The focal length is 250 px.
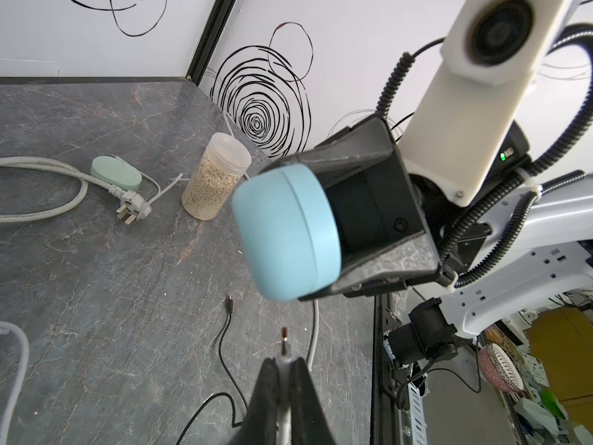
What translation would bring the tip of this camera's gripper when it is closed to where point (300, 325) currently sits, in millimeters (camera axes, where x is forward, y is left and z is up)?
(323, -11, -110)

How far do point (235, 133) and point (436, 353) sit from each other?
2.089ft

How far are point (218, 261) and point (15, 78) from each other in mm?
388

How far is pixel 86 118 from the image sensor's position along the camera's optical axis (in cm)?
37.7

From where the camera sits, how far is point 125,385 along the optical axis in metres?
0.229

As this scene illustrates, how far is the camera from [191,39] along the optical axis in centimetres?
61.6

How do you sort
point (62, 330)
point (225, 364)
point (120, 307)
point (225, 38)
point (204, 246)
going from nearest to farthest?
point (62, 330) < point (120, 307) < point (225, 364) < point (204, 246) < point (225, 38)

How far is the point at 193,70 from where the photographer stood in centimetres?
68.1

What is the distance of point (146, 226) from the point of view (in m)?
0.338

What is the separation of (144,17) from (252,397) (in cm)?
65.6

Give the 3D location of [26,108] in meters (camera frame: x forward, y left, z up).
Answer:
(0.321, 0.371, 0.146)

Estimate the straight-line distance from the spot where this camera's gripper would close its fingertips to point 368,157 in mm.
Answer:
97

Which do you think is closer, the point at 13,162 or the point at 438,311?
the point at 13,162

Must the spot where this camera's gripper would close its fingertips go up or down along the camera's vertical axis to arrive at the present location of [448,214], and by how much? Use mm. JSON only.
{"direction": "up", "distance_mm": 56}

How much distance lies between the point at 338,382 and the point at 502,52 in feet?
1.387

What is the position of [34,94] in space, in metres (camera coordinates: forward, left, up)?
(0.342, 0.383, 0.175)

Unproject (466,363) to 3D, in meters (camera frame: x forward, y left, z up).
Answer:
(0.740, -0.485, -0.379)

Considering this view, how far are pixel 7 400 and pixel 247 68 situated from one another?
722 millimetres

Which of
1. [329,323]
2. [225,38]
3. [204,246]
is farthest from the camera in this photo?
[225,38]

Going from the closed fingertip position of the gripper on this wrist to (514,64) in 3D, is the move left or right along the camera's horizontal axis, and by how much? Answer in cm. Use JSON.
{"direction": "right", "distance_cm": 9.6}

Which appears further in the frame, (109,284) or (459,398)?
(459,398)

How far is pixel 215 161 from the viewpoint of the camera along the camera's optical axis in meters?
0.346

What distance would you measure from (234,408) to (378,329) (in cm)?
36.3

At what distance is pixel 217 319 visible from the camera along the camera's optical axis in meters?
0.329

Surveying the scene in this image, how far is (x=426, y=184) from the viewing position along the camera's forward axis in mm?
162

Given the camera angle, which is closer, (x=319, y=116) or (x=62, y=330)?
(x=62, y=330)

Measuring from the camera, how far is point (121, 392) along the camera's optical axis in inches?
8.81
